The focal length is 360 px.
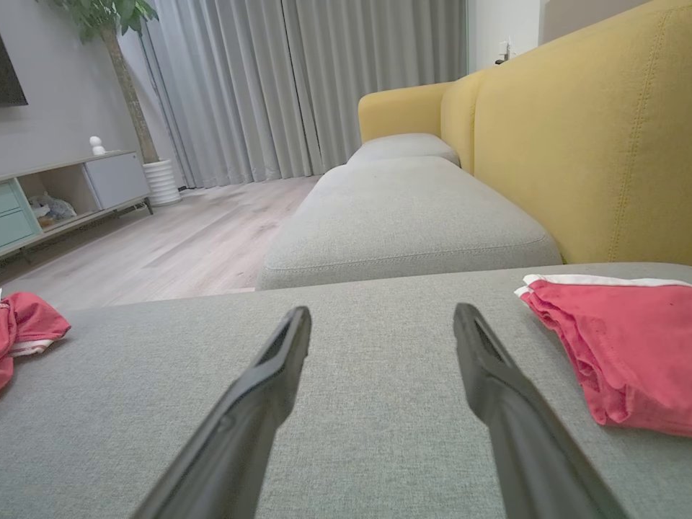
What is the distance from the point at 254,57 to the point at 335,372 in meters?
3.84

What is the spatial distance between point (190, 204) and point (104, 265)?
1.35m

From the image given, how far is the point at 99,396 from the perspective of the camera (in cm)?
28.8

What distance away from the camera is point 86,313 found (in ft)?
1.58

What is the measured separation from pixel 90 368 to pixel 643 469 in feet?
1.39

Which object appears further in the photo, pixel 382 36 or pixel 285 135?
pixel 285 135

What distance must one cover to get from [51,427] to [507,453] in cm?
33.2

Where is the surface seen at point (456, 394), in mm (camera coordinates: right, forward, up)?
(75, 228, -92)

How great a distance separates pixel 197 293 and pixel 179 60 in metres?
3.08

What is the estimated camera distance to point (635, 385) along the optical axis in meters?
0.17

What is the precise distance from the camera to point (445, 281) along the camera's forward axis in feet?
1.34

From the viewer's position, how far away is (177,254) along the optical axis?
192.5cm

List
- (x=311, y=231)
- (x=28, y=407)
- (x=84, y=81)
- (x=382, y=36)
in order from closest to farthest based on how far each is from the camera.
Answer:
(x=28, y=407)
(x=311, y=231)
(x=84, y=81)
(x=382, y=36)

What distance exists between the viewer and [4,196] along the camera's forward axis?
6.356 feet

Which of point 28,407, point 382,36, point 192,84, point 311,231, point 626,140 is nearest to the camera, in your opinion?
point 28,407

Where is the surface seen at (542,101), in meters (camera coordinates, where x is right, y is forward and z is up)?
(0.407, 0.724, 0.329)

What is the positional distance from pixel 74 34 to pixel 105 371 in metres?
3.58

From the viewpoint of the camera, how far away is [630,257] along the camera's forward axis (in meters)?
0.50

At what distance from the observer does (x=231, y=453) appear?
6.3 centimetres

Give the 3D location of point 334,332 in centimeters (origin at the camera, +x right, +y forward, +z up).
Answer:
(-1.0, 32.1, -6.7)

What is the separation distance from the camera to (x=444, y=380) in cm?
24.1

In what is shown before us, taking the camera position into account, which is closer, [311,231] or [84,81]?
[311,231]

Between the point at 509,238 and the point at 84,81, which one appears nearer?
the point at 509,238
